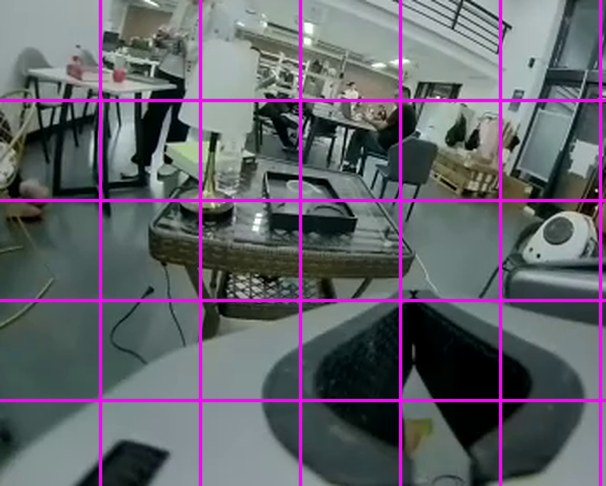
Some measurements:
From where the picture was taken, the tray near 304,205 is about 67 cm away.
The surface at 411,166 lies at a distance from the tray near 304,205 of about 162 cm.
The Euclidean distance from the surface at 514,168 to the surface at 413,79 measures 302 cm.
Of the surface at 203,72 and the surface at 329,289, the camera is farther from the surface at 329,289.
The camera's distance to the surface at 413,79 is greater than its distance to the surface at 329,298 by 373 cm.
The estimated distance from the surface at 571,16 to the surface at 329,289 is 598 cm.
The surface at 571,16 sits 180 cm from the camera.
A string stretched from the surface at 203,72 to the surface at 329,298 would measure 76 cm.
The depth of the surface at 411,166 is 195 cm.
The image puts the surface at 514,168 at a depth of 363 cm.
